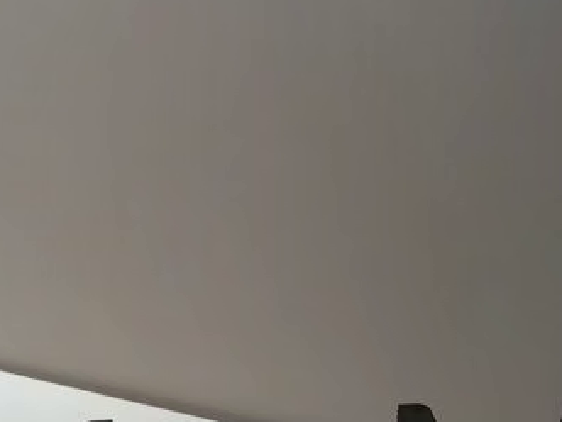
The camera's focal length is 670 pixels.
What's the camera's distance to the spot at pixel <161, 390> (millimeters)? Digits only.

487

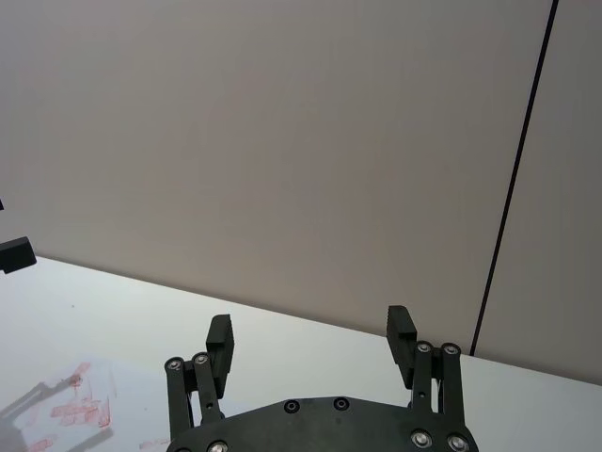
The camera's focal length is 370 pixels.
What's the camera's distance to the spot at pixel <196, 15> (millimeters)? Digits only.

386

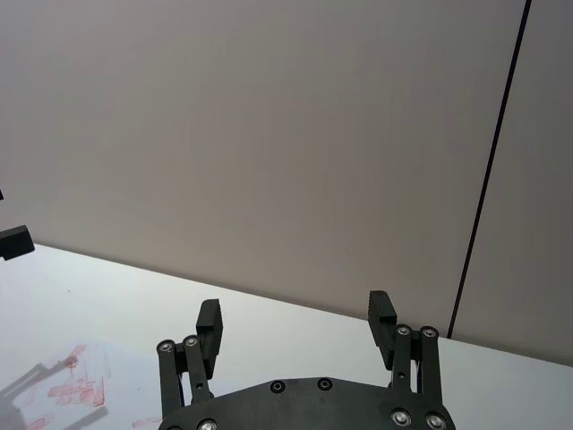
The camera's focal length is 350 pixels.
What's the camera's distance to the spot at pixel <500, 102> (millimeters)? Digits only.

322

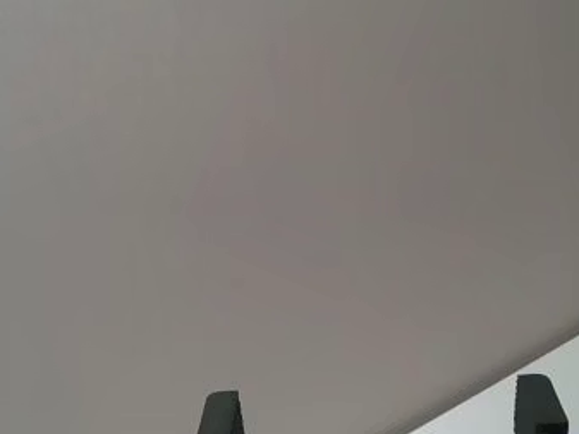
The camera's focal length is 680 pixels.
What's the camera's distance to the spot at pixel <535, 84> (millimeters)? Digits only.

439

